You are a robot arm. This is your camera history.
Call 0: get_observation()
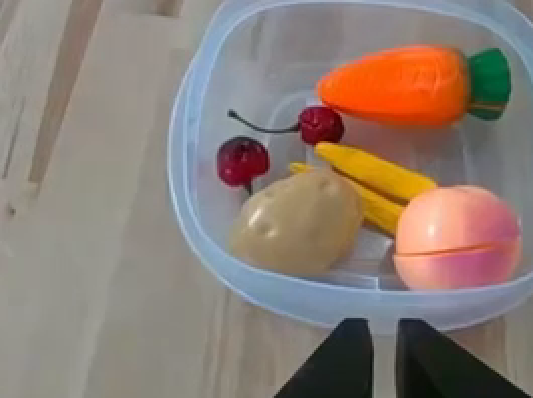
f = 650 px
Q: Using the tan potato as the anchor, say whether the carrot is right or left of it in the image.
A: Right.
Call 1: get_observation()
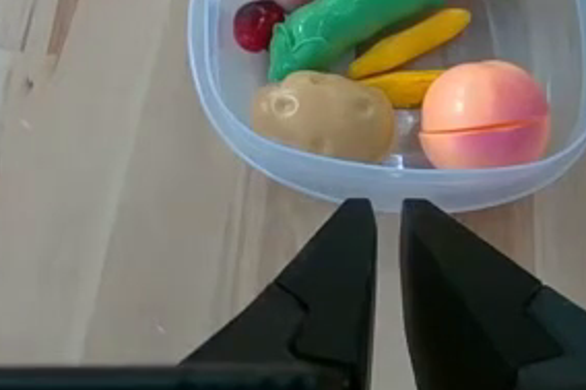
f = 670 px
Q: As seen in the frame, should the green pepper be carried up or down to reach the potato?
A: Down.
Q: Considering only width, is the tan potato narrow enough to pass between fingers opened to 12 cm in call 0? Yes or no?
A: Yes.
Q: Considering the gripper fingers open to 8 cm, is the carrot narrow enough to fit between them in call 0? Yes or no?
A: Yes.
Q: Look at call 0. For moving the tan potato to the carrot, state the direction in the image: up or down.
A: Up.
